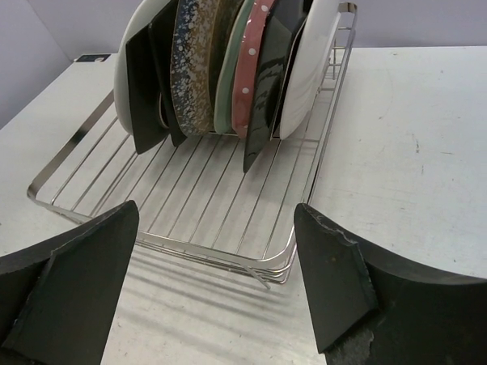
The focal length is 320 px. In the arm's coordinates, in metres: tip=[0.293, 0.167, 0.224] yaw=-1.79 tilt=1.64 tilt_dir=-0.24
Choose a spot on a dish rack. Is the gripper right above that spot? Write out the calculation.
Dish rack: pixel (210, 214)
Spot straight below the gripper: (280, 341)
Gap right in the picture ≈ -0.074 m
Gap up in the picture ≈ 0.156 m
Picture right, in the arm's axes = (cos(yaw), sin(yaw)) = (cos(-1.79), sin(-1.79)) = (-0.217, -0.976)
Picture up, in the arm's axes = (-sin(yaw), cos(yaw)) = (0.976, -0.217)
Move = gap right * picture right + gap up * picture up = -0.074 * (-0.217, -0.976) + 0.156 * (0.976, -0.217) = (0.168, 0.038) m
Goal = tip + move = (0.293, 0.167) + (0.168, 0.038) = (0.461, 0.205) m
Distance to move = sqrt(0.168^2 + 0.038^2) = 0.172 m
Lined up (within 0.02 m)? 0.172 >= 0.02, so no
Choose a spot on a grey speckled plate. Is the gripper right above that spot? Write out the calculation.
Grey speckled plate: pixel (210, 0)
Spot straight below the gripper: (280, 341)
Gap right in the picture ≈ -0.005 m
Gap up in the picture ≈ 0.220 m
Picture right, in the arm's axes = (cos(yaw), sin(yaw)) = (cos(-1.79), sin(-1.79)) = (-0.217, -0.976)
Picture up, in the arm's axes = (-sin(yaw), cos(yaw)) = (0.976, -0.217)
Move = gap right * picture right + gap up * picture up = -0.005 * (-0.217, -0.976) + 0.220 * (0.976, -0.217) = (0.216, -0.043) m
Goal = tip + move = (0.293, 0.167) + (0.216, -0.043) = (0.509, 0.124) m
Distance to move = sqrt(0.216^2 + (-0.043)^2) = 0.220 m
Lined up (within 0.02 m)? 0.220 >= 0.02, so no
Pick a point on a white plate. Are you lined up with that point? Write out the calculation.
White plate: pixel (157, 0)
Spot straight below the gripper: (280, 341)
Gap right in the picture ≈ -0.074 m
Gap up in the picture ≈ 0.301 m
Picture right, in the arm's axes = (cos(yaw), sin(yaw)) = (cos(-1.79), sin(-1.79)) = (-0.217, -0.976)
Picture up, in the arm's axes = (-sin(yaw), cos(yaw)) = (0.976, -0.217)
Move = gap right * picture right + gap up * picture up = -0.074 * (-0.217, -0.976) + 0.301 * (0.976, -0.217) = (0.310, 0.007) m
Goal = tip + move = (0.293, 0.167) + (0.310, 0.007) = (0.603, 0.174) m
Distance to move = sqrt(0.310^2 + 0.007^2) = 0.310 m
Lined up (within 0.02 m)? 0.310 >= 0.02, so no
